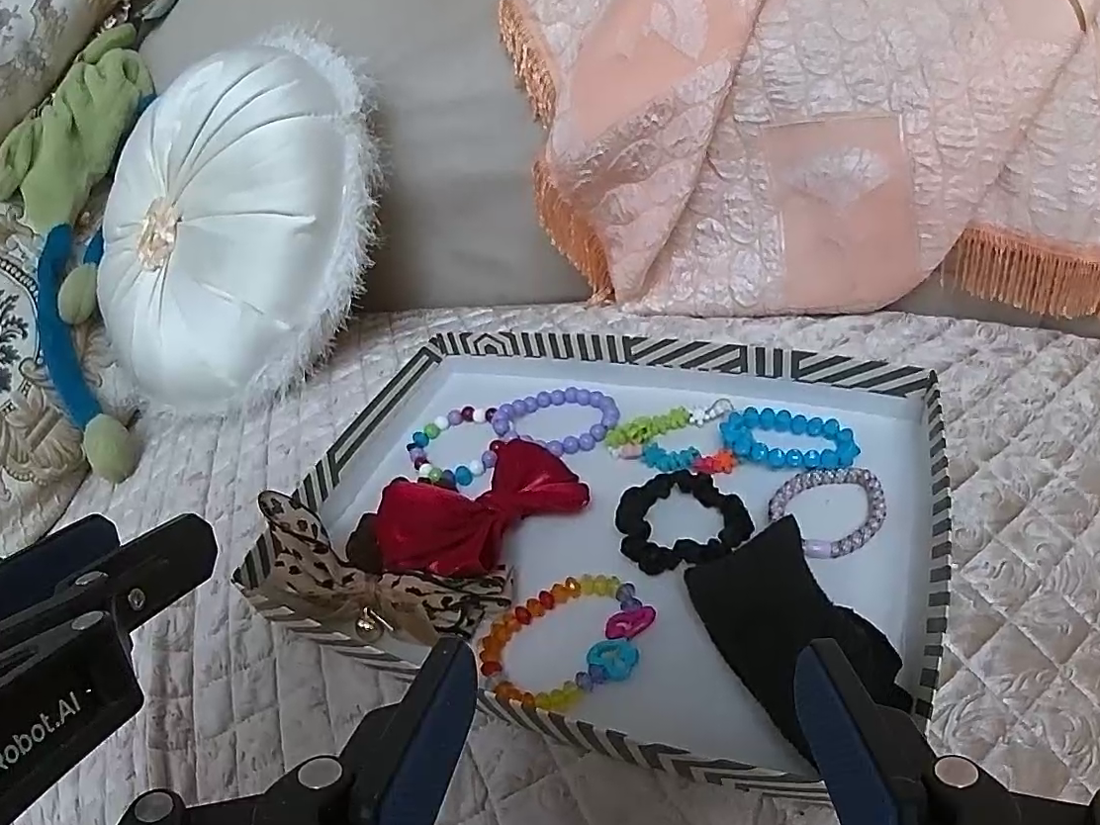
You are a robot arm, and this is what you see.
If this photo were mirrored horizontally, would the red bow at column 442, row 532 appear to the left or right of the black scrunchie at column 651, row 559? right
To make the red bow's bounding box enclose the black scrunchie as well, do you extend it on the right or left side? right
